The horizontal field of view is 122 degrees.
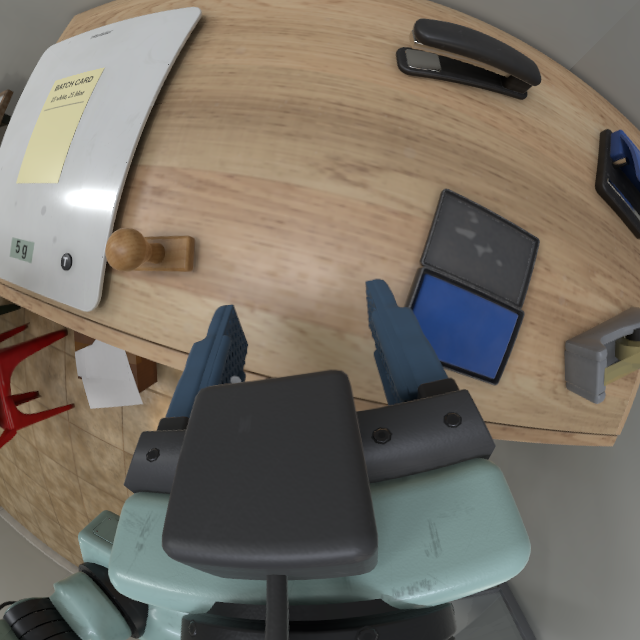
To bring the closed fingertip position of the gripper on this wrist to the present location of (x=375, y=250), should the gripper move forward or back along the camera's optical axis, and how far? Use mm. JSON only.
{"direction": "forward", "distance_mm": 80}

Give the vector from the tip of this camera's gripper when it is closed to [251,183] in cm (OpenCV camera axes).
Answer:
(-4.9, -11.2, 7.3)

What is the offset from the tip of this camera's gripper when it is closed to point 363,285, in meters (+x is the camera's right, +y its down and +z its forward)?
(0.044, -0.025, 0.084)

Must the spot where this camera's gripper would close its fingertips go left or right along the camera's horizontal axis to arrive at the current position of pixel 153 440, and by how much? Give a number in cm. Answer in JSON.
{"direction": "left", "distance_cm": 3.9}

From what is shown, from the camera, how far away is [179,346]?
0.826 feet

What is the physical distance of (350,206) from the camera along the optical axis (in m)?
0.233

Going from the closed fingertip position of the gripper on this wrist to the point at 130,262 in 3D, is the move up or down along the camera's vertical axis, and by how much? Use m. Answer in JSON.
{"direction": "up", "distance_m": 0.036}

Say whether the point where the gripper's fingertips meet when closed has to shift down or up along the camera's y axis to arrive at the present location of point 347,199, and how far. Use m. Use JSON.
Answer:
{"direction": "up", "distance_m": 0.096}

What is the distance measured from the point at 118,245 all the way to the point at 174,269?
0.206 feet

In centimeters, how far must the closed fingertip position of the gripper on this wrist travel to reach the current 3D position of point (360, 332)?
9.9

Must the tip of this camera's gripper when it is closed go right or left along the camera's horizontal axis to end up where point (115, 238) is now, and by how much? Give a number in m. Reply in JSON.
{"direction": "left", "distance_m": 0.129}

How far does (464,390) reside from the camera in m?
0.071

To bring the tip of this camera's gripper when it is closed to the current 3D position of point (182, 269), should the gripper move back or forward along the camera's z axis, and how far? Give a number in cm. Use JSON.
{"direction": "forward", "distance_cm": 6.8}

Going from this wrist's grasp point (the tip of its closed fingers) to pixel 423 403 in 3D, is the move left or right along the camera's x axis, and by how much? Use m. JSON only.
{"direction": "right", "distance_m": 0.035}

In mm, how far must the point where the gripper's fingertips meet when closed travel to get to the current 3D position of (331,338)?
94

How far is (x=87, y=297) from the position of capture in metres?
0.229

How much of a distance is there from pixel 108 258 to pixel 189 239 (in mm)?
71

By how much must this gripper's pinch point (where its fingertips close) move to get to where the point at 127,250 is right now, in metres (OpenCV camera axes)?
(-0.120, -0.043, 0.011)

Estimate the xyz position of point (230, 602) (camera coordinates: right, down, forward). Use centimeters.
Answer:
(-1.7, 5.3, 3.7)

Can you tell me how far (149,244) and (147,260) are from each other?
14 millimetres
